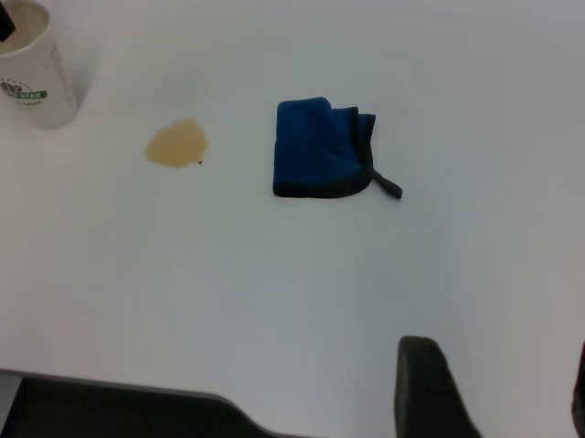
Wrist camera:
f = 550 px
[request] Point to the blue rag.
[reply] [320, 149]
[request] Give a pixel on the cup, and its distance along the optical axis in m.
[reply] [36, 81], 0.565 metres
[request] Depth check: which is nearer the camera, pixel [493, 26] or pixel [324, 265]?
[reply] Pixel [324, 265]
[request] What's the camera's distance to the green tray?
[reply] I can't tell, because I don't see any green tray.
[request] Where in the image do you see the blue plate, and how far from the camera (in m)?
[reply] I'd need a view that shows the blue plate, and this one doesn't.
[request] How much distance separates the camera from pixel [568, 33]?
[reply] 0.695 metres
